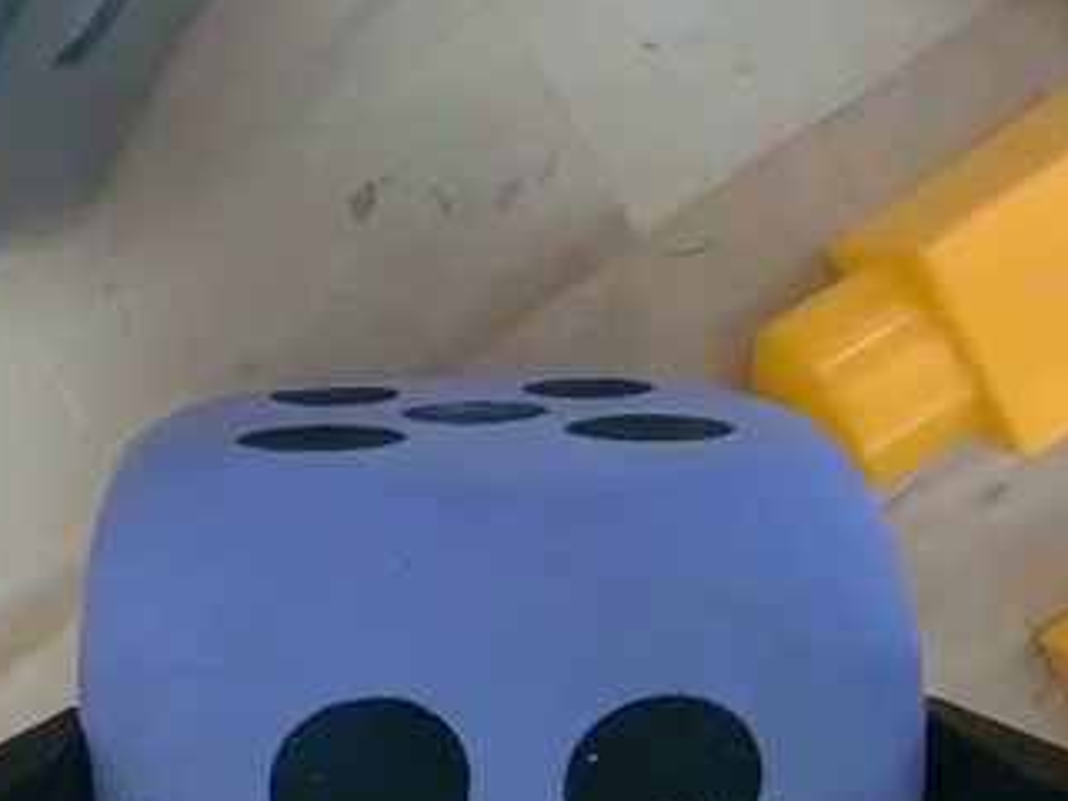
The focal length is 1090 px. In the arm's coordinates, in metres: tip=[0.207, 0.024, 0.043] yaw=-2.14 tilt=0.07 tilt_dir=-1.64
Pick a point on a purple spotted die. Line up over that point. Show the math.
Purple spotted die: pixel (505, 699)
Going straight down, the gripper lands at: (492, 737)
Offset right in the picture ≈ -0.002 m
Offset up in the picture ≈ 0.013 m
Picture right, in the arm's axes = (cos(yaw), sin(yaw)) = (cos(-2.14), sin(-2.14)) = (-0.539, -0.842)
Picture up, in the arm's axes = (-sin(yaw), cos(yaw)) = (0.842, -0.539)
Move = offset right × picture right + offset up × picture up = -0.002 × (-0.539, -0.842) + 0.013 × (0.842, -0.539) = (0.012, -0.005) m
Target = tip + move = (0.207, 0.024) + (0.012, -0.005) = (0.219, 0.019) m
Distance to move = √(0.012² + (-0.005)²) = 0.013 m
Already lined up (within 0.02 m)? 0.013 < 0.02, so yes
